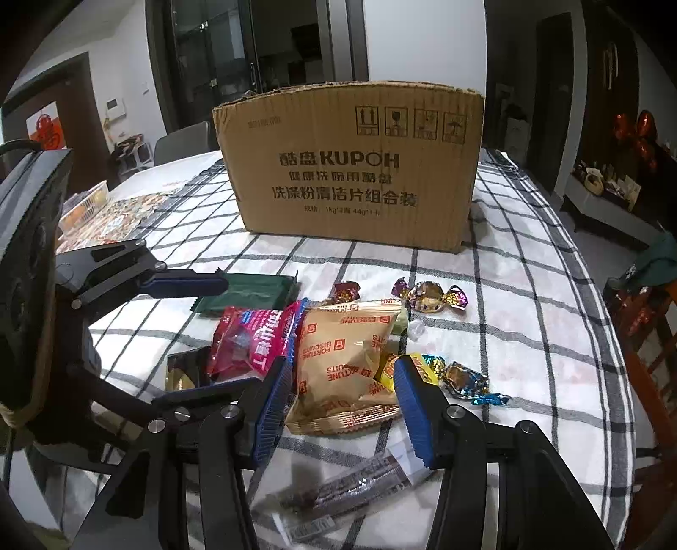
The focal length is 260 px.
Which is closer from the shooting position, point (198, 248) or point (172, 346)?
point (172, 346)

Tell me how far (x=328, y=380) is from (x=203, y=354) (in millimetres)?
107

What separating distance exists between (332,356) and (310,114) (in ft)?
0.57

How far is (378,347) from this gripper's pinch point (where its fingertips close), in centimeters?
2.0

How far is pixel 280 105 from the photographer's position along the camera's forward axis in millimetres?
165

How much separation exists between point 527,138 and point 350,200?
11.445ft

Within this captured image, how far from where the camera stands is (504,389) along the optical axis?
5.53 inches

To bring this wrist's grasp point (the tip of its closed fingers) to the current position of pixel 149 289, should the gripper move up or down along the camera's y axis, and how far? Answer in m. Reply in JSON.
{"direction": "up", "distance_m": 0.038}

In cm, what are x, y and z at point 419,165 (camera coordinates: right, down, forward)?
(5.9, -9.7, 17.8)

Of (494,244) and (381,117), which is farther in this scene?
(494,244)

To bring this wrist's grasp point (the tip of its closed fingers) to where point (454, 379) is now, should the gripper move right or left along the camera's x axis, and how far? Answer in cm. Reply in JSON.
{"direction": "right", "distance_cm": 6.5}

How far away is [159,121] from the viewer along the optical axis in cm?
133.3

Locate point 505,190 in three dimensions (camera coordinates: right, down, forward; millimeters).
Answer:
(259, -161, 334)

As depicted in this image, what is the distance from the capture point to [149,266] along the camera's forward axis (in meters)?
0.13

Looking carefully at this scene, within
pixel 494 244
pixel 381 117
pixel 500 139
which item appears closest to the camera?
pixel 381 117

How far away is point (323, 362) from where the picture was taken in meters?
0.13

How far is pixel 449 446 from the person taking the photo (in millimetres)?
64

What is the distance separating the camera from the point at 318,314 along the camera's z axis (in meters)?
0.16

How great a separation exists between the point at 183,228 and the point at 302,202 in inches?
8.67

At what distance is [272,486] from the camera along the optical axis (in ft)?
0.38

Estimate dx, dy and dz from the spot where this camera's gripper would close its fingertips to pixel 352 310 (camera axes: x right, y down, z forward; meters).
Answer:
(0.005, -0.025, 0.027)

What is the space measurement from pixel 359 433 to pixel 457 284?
0.478 ft

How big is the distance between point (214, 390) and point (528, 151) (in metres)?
3.71

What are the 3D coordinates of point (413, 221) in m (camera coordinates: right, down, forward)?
(0.063, -0.062, 0.220)

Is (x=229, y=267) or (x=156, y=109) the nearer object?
(x=229, y=267)

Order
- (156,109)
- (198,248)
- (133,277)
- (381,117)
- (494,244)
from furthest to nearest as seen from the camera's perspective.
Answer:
1. (156,109)
2. (198,248)
3. (494,244)
4. (381,117)
5. (133,277)

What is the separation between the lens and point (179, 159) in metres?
0.75
